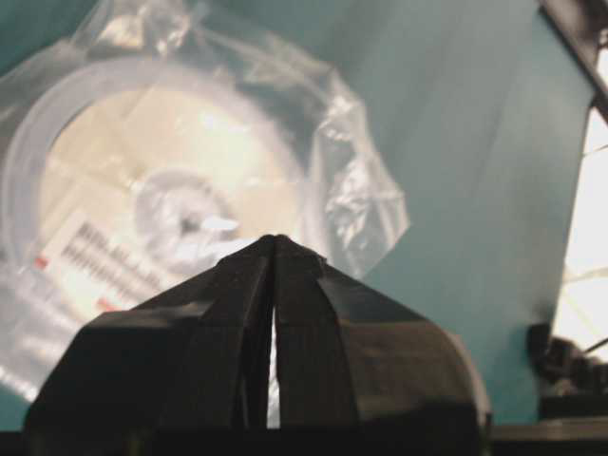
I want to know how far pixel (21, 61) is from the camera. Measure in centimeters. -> 29.8 cm
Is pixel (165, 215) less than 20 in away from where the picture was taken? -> yes
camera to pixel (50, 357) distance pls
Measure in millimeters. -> 270 mm
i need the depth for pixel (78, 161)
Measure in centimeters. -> 30.4 cm
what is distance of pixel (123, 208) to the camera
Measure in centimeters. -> 31.2 cm
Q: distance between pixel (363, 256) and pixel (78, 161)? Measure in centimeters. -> 19.9 cm
